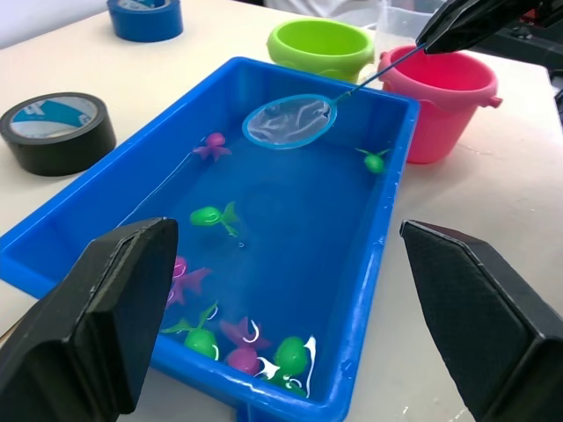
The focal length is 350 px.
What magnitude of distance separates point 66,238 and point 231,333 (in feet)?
0.394

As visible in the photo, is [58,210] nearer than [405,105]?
Yes

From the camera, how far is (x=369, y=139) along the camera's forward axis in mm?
348

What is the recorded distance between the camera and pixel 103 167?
22.9cm

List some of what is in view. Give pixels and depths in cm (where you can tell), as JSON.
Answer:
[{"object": "green bucket", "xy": [321, 48]}, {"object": "pink bucket", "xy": [444, 100], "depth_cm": 31.4}, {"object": "clear cup", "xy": [400, 13]}]

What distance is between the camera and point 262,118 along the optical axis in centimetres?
32.3

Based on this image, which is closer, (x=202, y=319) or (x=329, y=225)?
(x=202, y=319)

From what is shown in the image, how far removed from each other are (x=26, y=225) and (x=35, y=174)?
0.631 ft

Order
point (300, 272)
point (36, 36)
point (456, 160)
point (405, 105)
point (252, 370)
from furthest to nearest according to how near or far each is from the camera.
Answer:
point (36, 36), point (456, 160), point (405, 105), point (300, 272), point (252, 370)

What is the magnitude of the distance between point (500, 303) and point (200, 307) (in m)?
0.203

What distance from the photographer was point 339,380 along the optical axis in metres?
0.143

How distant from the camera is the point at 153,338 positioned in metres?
0.079

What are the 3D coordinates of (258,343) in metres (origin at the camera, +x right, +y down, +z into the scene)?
(-0.013, 0.084, 0.218)

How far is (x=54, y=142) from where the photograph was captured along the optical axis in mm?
317

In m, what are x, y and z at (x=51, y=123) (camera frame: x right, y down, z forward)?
(-0.244, -0.092, 0.368)

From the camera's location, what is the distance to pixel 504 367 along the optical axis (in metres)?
0.061

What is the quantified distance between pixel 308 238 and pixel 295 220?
0.90 inches

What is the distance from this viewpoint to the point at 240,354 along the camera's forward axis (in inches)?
8.25
